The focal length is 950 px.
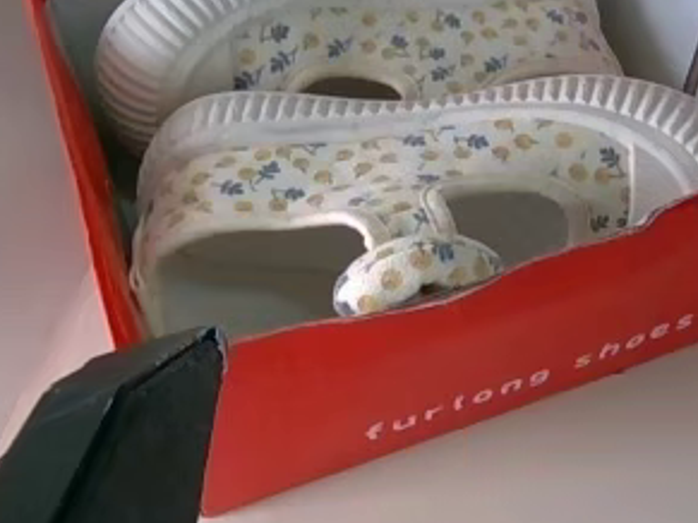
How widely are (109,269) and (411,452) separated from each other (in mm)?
95

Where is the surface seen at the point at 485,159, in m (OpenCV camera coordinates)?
(0.032, -0.024, 0.222)

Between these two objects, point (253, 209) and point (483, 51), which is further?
point (483, 51)

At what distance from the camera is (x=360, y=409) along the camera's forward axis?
217mm

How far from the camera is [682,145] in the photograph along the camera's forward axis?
0.22 m

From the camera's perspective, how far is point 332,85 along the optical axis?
0.26m

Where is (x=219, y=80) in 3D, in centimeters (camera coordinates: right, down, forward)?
(-3.3, -4.7, 25.6)

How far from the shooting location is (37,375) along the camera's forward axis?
0.849 ft

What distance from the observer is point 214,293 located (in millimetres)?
225

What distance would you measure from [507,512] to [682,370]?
0.07 m

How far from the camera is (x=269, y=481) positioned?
230mm

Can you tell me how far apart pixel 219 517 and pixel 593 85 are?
14.3 centimetres

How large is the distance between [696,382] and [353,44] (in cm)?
13.4

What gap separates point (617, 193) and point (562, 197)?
0.045 feet

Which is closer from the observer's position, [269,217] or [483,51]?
[269,217]

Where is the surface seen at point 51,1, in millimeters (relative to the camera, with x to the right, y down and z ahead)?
(-78, -69, 264)

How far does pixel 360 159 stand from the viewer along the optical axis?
0.23 meters

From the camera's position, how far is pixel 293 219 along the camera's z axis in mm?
215

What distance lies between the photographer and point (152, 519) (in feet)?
0.27

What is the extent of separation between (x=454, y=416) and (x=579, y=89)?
8.8 centimetres
